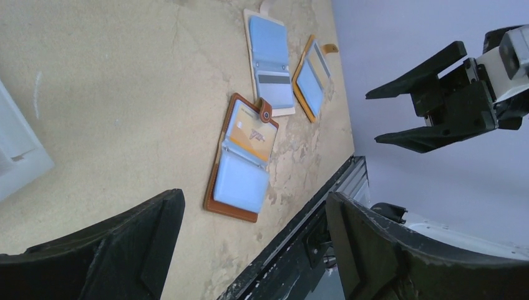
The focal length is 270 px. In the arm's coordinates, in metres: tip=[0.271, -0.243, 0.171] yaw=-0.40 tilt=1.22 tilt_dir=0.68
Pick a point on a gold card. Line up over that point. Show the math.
Gold card: at (252, 135)
Where the gripper would land: (121, 192)
Offset right in the picture ~ 0.169 m
Offset up in the picture ~ 0.079 m
Picture right, in the arm's axes = (cos(yaw), sin(yaw)) = (cos(-0.40), sin(-0.40)) = (0.921, -0.389)
Picture up, in the arm's axes = (-sin(yaw), cos(yaw)) = (0.389, 0.921)
Move = offset right * picture right + offset up * picture up = 0.169 * (0.921, -0.389) + 0.079 * (0.389, 0.921) = (0.186, 0.007) m
New position = tip + move = (0.271, -0.243) + (0.186, 0.007) = (0.457, -0.236) m
Distance to move = sqrt(0.186**2 + 0.007**2) = 0.186 m
Already lined up (within 0.02 m)? 0.186 >= 0.02, so no
